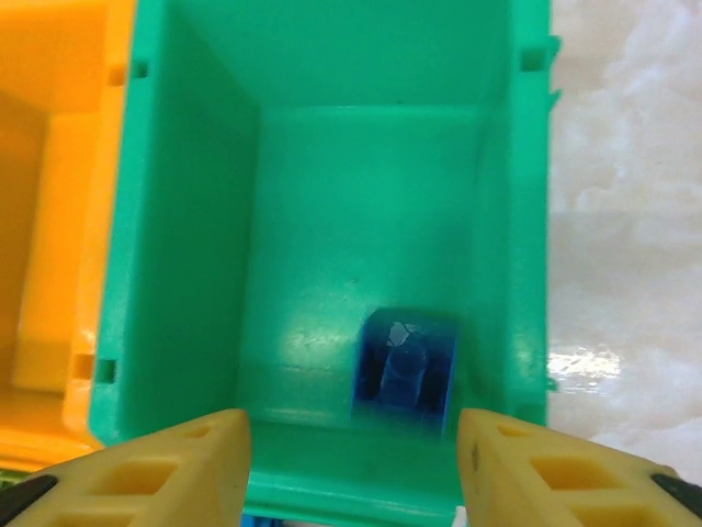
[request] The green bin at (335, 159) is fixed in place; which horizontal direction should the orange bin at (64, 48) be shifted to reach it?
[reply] right
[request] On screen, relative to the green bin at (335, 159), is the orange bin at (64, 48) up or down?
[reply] up
